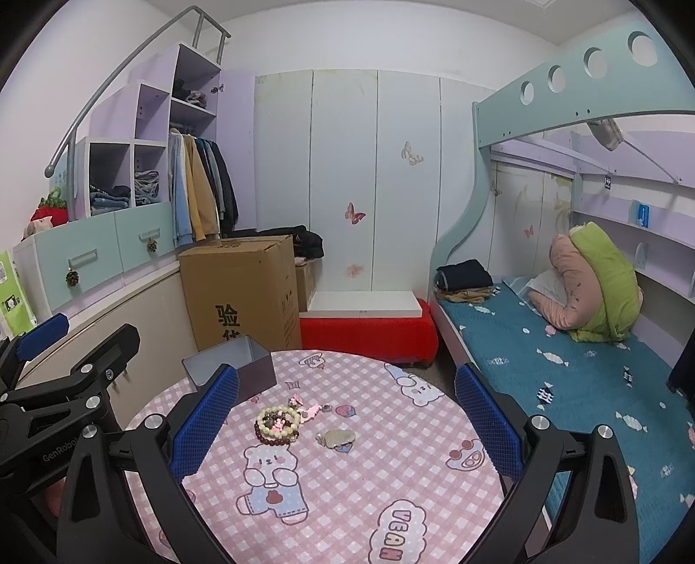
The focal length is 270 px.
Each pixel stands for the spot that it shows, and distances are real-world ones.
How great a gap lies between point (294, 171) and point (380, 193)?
547mm

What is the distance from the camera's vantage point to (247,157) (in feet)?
4.637

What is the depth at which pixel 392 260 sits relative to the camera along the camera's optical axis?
66.58 inches

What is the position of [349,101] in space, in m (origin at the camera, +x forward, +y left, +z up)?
(1.342, 0.001, 1.156)

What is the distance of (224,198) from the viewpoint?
1.354 m

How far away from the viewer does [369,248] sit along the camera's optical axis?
167.1cm

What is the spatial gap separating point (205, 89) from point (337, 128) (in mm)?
953

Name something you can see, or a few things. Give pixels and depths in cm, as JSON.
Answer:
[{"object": "pale green pendant", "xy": [338, 437], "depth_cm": 33.5}, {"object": "tall cardboard box", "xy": [246, 291], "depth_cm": 100.3}, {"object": "pink checked cloth", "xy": [382, 473], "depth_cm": 28.2}, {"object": "grey metal box", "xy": [255, 374], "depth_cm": 41.4}, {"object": "bunk bed", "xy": [565, 347], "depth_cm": 94.3}]

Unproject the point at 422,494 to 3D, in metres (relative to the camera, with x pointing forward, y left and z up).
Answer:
(0.245, -0.088, -0.245)

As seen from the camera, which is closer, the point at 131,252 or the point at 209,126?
the point at 131,252

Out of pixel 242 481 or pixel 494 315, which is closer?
pixel 242 481

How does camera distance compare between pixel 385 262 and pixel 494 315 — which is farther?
pixel 385 262

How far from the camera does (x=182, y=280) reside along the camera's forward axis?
40.18 inches

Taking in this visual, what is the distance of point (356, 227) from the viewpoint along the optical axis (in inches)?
64.08

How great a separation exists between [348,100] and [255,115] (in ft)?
1.958

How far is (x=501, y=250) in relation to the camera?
1.620 m

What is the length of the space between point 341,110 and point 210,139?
2.768 feet

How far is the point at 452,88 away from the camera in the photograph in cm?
126.7
